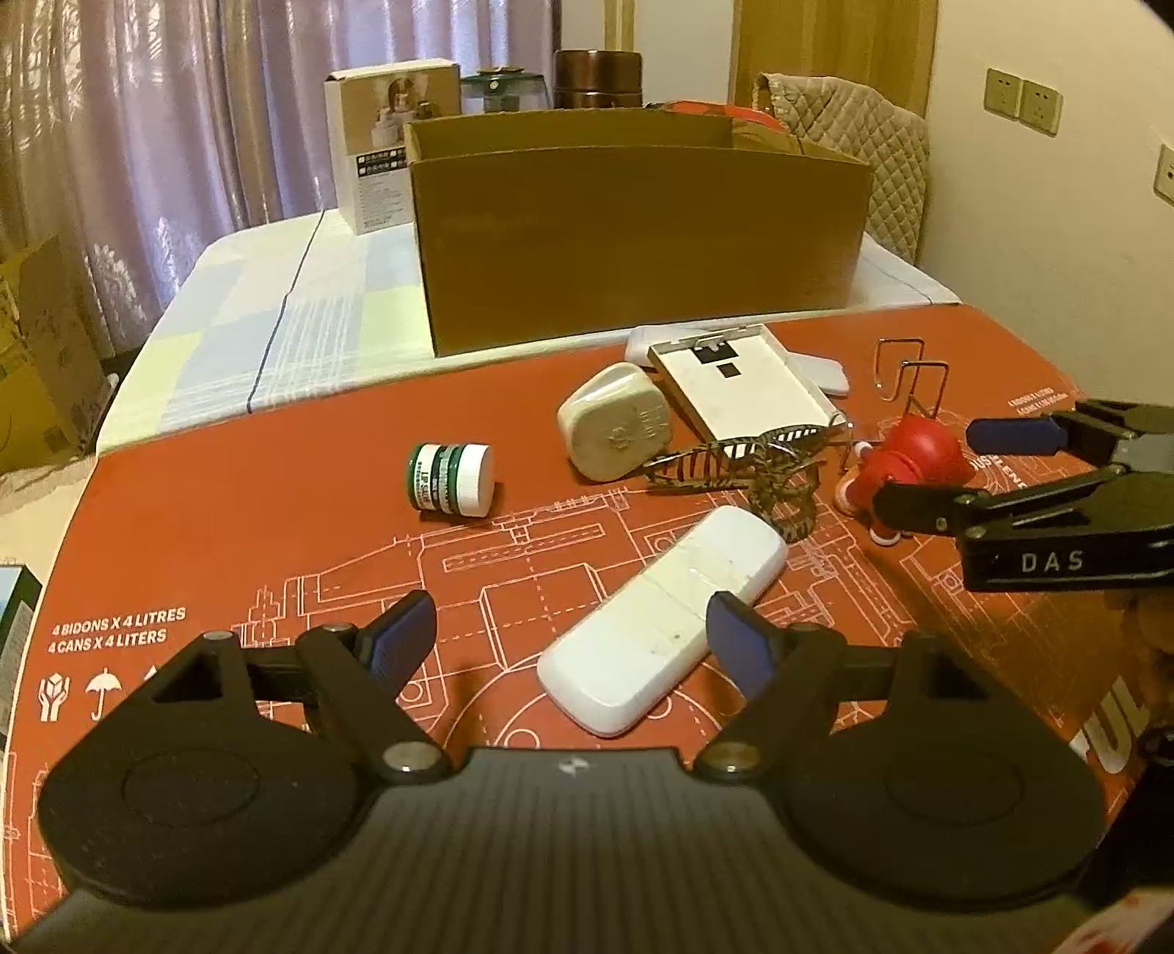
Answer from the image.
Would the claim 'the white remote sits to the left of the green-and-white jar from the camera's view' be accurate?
No.
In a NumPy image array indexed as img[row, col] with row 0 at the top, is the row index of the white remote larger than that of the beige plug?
Yes.
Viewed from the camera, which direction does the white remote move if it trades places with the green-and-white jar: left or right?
Left.
